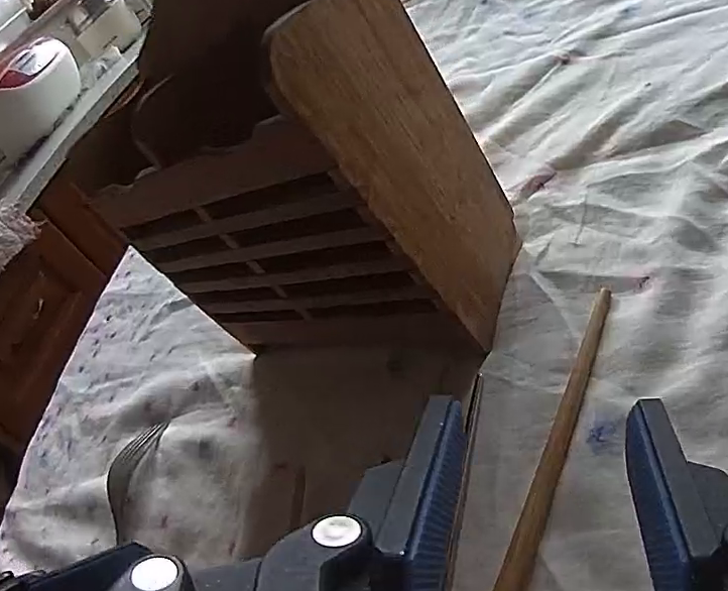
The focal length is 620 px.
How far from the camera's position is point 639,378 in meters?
0.182

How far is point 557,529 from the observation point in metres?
0.170

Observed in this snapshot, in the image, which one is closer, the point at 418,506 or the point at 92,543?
the point at 418,506

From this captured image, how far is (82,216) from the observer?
109.9cm

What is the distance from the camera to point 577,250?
9.11 inches

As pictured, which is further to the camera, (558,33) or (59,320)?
(59,320)

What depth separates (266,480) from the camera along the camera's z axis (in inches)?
10.04

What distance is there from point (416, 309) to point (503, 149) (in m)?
0.119

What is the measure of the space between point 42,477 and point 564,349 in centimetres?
37.5

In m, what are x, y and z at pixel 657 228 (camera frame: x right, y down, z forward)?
(0.109, -0.025, 0.213)

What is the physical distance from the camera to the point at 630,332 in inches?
7.66

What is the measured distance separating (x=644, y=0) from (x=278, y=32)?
0.899 ft

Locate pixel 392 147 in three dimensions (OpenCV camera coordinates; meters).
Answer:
(0.008, -0.046, 0.191)

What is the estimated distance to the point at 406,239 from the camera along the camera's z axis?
0.647 ft

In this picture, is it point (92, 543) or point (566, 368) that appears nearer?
point (566, 368)

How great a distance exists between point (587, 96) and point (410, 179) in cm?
14.7

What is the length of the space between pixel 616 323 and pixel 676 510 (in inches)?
5.11

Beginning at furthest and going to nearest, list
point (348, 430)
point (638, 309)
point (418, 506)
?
point (348, 430)
point (638, 309)
point (418, 506)

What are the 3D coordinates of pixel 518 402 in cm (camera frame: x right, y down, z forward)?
(5.2, 3.7, 20.6)

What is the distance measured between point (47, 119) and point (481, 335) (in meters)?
1.349

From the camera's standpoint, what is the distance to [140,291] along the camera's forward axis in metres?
0.463

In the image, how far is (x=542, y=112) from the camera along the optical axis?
11.89 inches

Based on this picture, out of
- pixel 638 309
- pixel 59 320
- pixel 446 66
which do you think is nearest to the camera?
pixel 638 309
